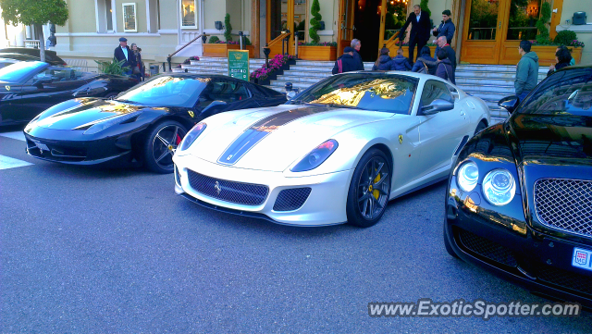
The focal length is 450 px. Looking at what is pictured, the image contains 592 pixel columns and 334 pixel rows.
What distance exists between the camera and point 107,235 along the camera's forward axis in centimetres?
362

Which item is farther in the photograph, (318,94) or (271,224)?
(318,94)

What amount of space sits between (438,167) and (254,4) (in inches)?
497

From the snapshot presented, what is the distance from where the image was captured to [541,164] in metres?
2.48

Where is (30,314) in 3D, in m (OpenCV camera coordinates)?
(-1.47, 0.82, 2.53)

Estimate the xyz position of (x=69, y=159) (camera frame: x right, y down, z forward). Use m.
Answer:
(-2.57, -0.08, 5.15)

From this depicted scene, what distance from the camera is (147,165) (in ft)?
17.8

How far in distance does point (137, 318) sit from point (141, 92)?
13.8 ft

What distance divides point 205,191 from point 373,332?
1953 millimetres

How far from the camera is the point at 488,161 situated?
2697 millimetres

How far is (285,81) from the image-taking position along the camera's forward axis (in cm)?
1296

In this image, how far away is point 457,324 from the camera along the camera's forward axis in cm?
255

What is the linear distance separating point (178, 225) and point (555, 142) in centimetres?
288

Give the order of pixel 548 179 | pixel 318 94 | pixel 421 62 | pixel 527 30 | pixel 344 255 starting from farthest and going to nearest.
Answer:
1. pixel 527 30
2. pixel 421 62
3. pixel 318 94
4. pixel 344 255
5. pixel 548 179

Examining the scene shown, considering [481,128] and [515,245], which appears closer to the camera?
[515,245]

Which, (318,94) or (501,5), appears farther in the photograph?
(501,5)

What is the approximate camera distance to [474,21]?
1206 cm

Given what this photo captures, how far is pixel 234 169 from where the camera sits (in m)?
3.64

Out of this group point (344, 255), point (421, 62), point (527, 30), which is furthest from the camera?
point (527, 30)

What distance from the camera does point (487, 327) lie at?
8.28 ft

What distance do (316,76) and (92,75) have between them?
590 cm

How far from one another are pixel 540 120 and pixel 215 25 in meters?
14.2

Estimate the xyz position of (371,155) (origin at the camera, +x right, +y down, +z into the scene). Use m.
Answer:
(0.63, -0.09, 3.82)
